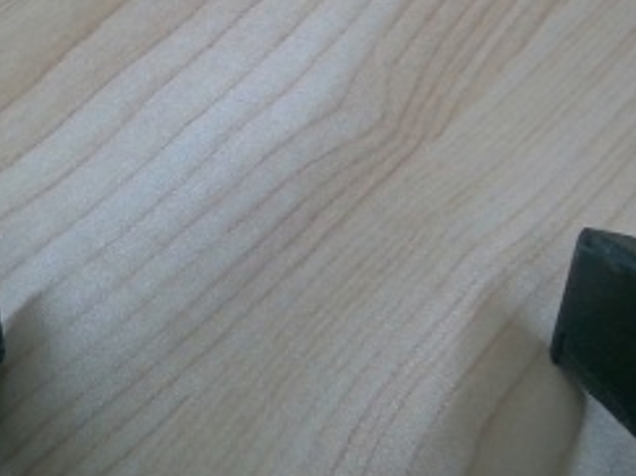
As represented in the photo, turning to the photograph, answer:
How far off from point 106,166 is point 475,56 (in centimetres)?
8.3

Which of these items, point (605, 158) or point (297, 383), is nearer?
point (297, 383)

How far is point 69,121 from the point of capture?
4.31 inches

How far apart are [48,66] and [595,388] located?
115 mm

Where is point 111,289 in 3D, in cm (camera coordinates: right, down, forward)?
(-3.7, 0.9, 9.6)

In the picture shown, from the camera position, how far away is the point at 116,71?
116 mm

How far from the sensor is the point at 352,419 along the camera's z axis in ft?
0.308

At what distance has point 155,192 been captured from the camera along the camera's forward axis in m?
0.106

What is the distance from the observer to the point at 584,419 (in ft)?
0.328

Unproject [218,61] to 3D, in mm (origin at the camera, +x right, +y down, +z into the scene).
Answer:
(-22, -38, 121)

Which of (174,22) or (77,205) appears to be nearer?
(77,205)

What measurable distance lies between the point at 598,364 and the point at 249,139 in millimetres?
71

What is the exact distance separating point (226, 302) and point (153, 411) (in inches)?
0.88

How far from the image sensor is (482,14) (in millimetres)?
137

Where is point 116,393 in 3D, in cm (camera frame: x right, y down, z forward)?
(-3.3, 2.6, 8.9)

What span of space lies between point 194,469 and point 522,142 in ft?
0.294

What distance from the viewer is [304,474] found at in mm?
89

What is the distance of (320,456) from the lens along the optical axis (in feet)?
0.297

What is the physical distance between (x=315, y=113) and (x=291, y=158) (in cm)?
1.2

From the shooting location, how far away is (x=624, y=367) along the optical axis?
0.080 metres
